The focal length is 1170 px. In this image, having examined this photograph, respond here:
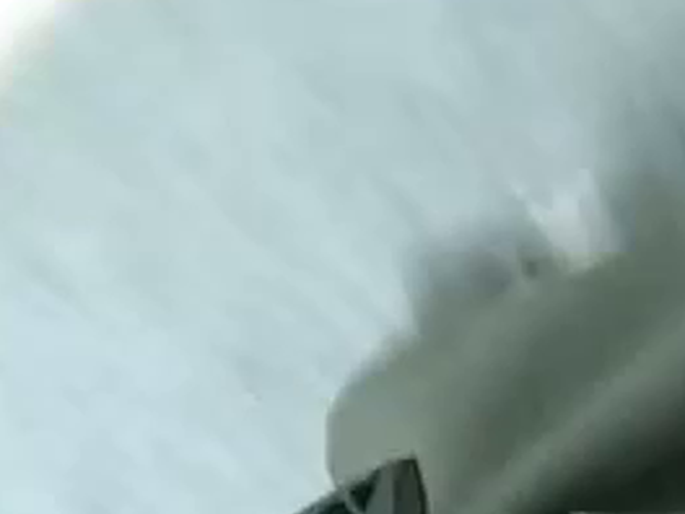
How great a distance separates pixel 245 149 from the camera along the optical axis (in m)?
0.412

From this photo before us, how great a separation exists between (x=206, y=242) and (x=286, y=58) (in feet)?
0.226

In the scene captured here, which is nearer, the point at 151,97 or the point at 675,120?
the point at 675,120

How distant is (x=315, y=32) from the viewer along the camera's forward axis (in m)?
0.401

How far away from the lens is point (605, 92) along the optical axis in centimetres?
33.7

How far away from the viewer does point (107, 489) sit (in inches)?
16.72

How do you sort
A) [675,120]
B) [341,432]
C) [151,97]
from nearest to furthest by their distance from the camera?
[675,120], [341,432], [151,97]

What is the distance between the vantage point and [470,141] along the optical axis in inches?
14.21

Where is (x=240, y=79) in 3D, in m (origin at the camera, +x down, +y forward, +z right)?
(-0.061, 0.417, -0.035)

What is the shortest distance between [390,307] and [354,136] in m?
0.059

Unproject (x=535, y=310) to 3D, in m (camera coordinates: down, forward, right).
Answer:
(0.014, 0.315, 0.052)

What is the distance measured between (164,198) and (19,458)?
112mm

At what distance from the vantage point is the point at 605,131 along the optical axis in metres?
0.335

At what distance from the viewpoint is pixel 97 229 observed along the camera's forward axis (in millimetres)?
446

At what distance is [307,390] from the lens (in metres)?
0.383

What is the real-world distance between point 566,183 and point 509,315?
0.151 feet

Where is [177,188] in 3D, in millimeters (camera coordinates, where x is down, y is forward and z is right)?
(-24, 427, -57)

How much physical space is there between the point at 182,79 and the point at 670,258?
203mm

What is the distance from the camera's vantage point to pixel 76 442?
1.433 feet

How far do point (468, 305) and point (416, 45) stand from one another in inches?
3.41

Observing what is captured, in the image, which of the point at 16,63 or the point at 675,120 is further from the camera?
the point at 16,63

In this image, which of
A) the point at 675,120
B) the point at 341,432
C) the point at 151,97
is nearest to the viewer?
the point at 675,120
